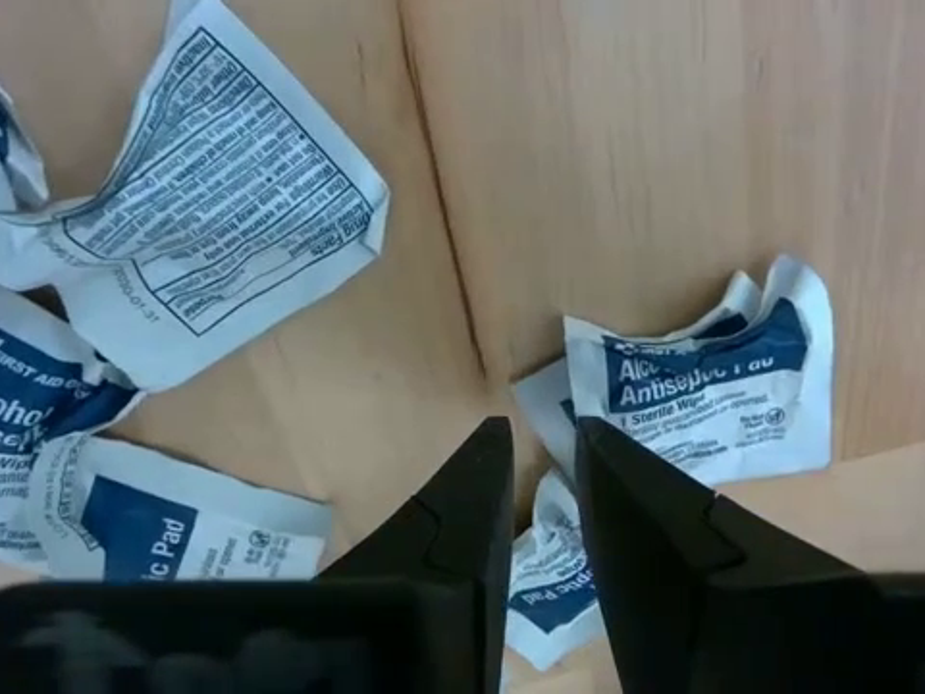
(1) Up-down offset from the TCP line to the white alcohol pad packet at x=550, y=548, per the wrist camera? No need to be exact. Spell it out.
Solution: Down three centimetres
